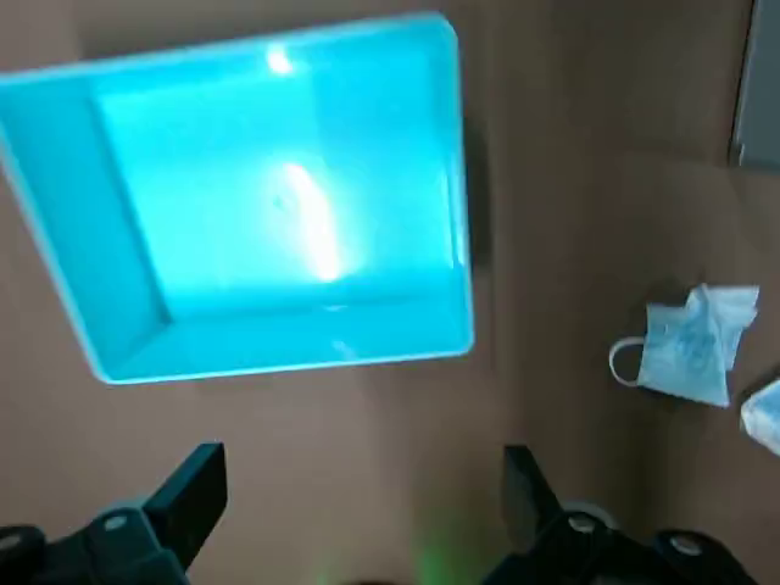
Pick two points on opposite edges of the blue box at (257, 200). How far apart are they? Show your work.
Actual span ≈ 32.4 cm
Edge pixels: (28, 222), (464, 182)
Apparent span = √((464 − 28)² + (222 − 182)²) = 438 px
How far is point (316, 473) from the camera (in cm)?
56.3
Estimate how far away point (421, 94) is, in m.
0.400
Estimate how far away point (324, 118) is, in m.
0.409
